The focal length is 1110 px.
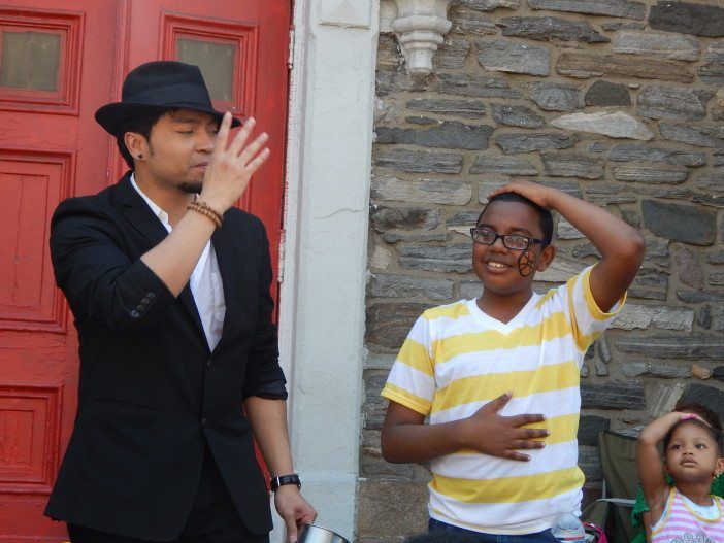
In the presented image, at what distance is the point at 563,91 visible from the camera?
4684 mm

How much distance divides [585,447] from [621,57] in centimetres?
167

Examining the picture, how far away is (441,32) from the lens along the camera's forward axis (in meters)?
4.51

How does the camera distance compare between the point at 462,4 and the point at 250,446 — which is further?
the point at 462,4

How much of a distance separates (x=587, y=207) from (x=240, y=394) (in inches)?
39.0

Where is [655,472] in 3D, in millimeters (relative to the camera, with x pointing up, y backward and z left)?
(-714, -3926, -1042)

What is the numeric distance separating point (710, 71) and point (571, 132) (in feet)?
2.31

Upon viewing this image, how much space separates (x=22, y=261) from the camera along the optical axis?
4.33 meters

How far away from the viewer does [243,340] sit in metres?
2.59

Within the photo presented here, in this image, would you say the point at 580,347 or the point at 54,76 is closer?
the point at 580,347

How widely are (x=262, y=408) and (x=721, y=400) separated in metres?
2.67

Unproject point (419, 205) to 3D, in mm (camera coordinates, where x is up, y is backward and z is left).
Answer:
(270, -4523, -234)

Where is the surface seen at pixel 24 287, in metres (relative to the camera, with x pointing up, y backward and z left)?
(-0.06, -4.34, 1.33)

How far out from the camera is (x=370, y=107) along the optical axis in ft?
14.6

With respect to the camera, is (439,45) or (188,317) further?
(439,45)

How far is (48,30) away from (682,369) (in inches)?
117

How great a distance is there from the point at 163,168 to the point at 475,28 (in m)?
2.34

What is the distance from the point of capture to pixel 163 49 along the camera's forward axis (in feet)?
14.6

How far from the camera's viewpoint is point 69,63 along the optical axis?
4.42 meters

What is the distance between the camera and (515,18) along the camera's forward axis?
4656 mm

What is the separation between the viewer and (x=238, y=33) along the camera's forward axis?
4.55 meters
